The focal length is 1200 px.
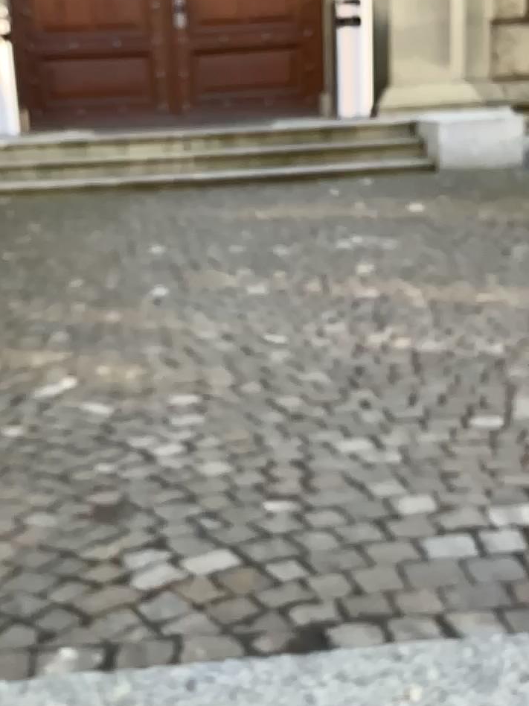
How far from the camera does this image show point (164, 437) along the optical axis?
298 centimetres

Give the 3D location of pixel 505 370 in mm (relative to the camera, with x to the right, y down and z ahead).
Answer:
(687, 51, 3459)

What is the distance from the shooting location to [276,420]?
307cm

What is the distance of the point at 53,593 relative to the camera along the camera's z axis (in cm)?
207

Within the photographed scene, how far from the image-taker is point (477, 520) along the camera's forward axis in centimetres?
233

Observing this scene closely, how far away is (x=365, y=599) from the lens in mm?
2007

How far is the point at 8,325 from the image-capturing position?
14.4 feet

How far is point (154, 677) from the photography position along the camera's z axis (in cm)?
176

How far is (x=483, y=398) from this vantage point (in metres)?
3.18

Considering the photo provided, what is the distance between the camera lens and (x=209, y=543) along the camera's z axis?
89.3 inches
